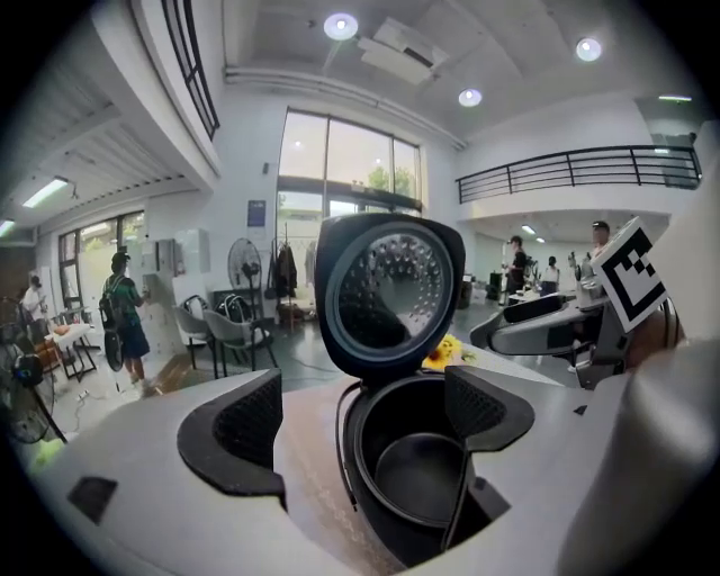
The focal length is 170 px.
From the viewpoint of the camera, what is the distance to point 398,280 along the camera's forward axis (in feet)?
0.84

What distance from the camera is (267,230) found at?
8.289 ft

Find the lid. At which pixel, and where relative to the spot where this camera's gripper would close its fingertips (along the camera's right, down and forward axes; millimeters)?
[388,293], offset (26, -44, 146)

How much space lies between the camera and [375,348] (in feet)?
0.88

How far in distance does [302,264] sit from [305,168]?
1911 mm

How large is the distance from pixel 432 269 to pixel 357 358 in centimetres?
18.8

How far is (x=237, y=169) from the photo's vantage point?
2.10m

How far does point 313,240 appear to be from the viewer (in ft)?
9.57

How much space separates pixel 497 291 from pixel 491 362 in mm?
6016

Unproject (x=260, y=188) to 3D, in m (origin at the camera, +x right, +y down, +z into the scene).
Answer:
(-1.766, -1.654, 2.353)

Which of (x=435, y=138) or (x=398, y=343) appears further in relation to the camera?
(x=435, y=138)

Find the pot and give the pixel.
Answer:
(422, 473)

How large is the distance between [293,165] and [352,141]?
1.54 m

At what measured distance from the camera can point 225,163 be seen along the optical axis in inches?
77.85

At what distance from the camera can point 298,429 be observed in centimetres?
32.4

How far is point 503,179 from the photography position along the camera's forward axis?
3194mm

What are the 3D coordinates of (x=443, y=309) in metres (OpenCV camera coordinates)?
(0.146, 0.043, 0.303)

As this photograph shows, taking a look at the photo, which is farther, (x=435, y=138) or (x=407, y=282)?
(x=435, y=138)

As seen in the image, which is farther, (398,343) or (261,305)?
(261,305)
